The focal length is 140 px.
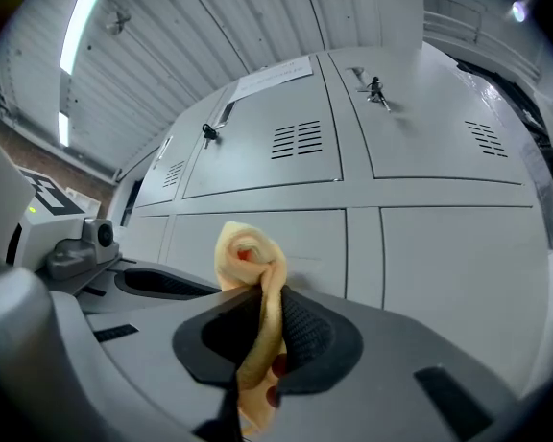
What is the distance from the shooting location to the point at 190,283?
100 millimetres

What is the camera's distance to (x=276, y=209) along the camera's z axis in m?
0.154

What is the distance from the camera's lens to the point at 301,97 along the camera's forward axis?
0.656 ft

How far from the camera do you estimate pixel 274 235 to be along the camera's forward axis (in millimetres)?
147

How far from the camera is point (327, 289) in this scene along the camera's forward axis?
11.4cm

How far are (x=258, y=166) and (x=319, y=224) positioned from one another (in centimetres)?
11.1

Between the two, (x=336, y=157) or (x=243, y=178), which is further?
(x=243, y=178)

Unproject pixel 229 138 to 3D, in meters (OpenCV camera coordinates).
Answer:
(-0.084, -0.150, 0.233)

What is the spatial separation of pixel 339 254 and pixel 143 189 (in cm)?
54.4

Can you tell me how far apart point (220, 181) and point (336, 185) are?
0.161m

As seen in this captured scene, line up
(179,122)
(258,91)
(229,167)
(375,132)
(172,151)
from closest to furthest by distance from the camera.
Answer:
(375,132), (229,167), (258,91), (172,151), (179,122)

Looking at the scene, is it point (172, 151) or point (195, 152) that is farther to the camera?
point (172, 151)

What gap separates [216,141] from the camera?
249 mm

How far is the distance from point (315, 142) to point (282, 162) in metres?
0.048

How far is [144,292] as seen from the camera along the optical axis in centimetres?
6.9

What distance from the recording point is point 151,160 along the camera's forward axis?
6.662 feet

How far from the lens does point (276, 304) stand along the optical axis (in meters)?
0.105

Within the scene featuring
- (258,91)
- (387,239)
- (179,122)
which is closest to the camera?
(387,239)

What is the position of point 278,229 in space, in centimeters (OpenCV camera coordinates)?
(0.2, 0.9, 14.7)

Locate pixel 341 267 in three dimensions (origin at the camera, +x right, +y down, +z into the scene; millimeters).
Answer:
(55, 40, 115)

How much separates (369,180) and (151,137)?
311.6 cm

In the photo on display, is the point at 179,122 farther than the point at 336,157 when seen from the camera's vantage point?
Yes

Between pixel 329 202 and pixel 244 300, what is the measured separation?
11.0cm
